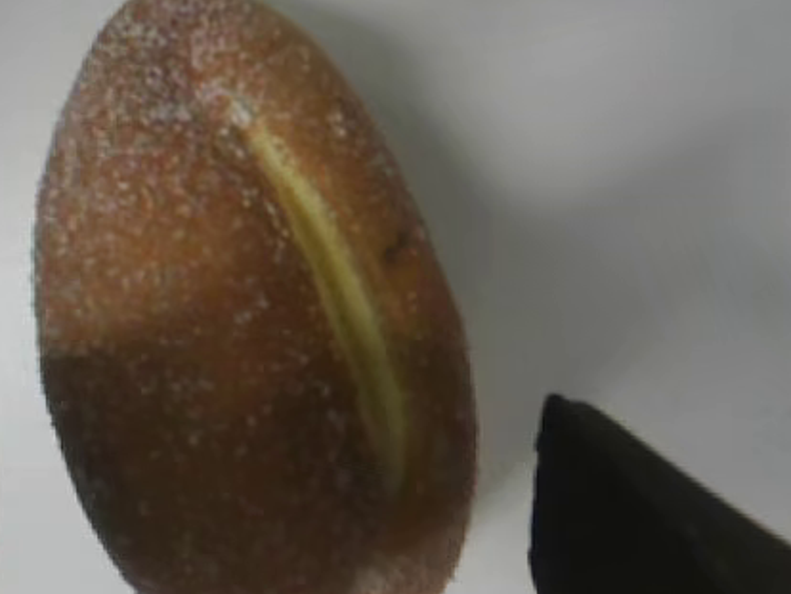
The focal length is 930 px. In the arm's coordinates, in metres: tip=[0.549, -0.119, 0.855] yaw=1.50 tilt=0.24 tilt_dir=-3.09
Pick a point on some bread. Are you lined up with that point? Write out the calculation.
Bread: pixel (253, 356)
Where the gripper would land: (259, 463)
Error right in the image ≈ -0.001 m
Error up in the image ≈ 0.015 m
Image right, in the arm's axes = (cos(yaw), sin(yaw)) = (cos(1.50), sin(1.50)) = (0.071, 0.997)
Image up, in the arm's axes = (-sin(yaw), cos(yaw)) = (-0.997, 0.071)
Move = error right × image right + error up × image up = -0.001 × (0.071, 0.997) + 0.015 × (-0.997, 0.071) = (-0.015, 0.000) m
Goal = tip + move = (0.549, -0.119) + (-0.015, 0.000) = (0.534, -0.119) m
Length of the move = √((-0.015)² + 0.000²) = 0.015 m
Lined up (within 0.02 m)? 0.015 < 0.02, so yes
